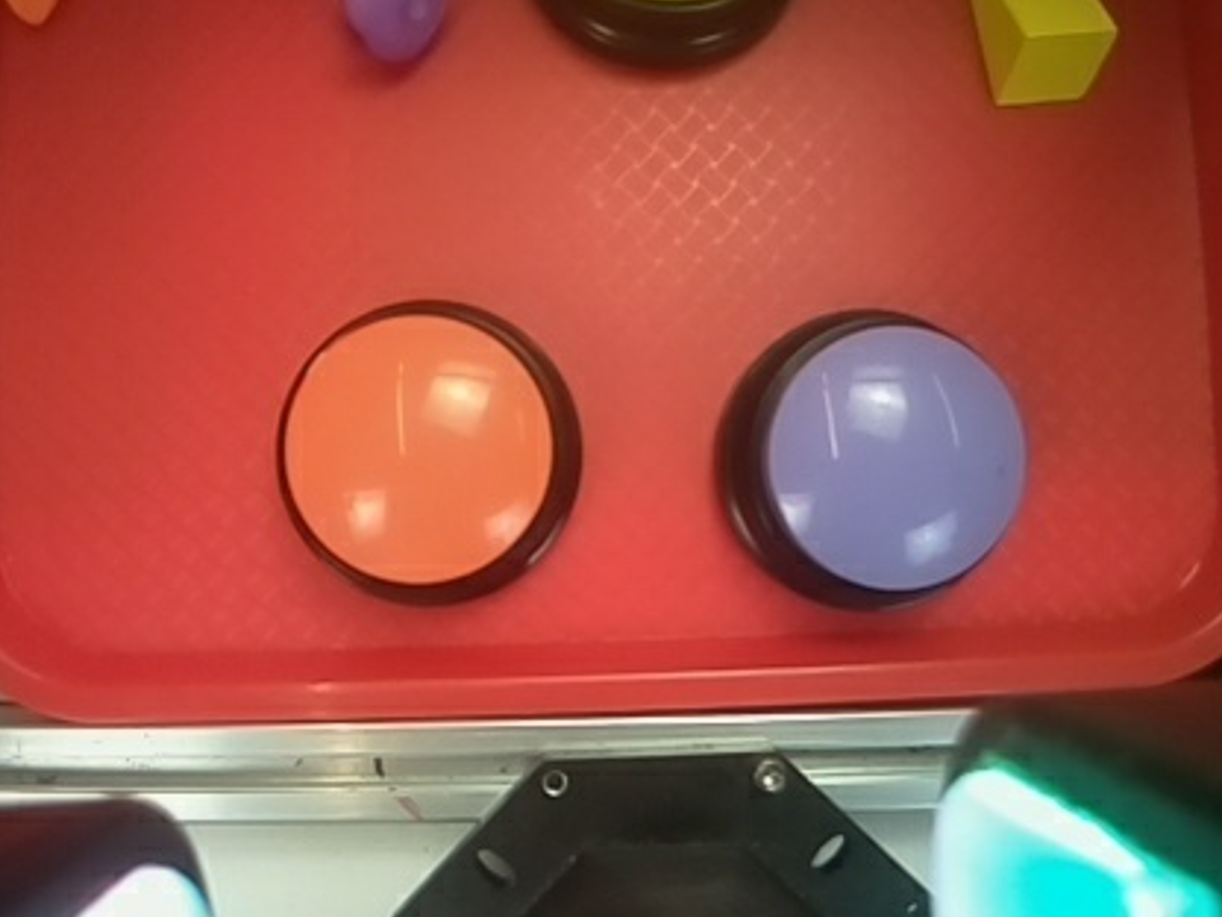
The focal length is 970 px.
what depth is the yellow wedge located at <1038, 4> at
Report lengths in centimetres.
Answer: The camera is 27.2 centimetres from the yellow wedge located at <1038, 4>.
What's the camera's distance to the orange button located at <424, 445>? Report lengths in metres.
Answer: About 0.249 metres.
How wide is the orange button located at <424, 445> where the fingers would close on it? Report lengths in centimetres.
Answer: The orange button located at <424, 445>: about 7.8 centimetres.
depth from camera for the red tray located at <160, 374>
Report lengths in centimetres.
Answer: It's roughly 28.1 centimetres from the lens.
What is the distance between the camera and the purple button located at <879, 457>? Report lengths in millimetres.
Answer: The camera is 252 millimetres from the purple button located at <879, 457>.
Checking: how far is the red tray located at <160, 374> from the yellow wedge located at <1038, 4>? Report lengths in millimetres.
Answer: Just about 278 millimetres.
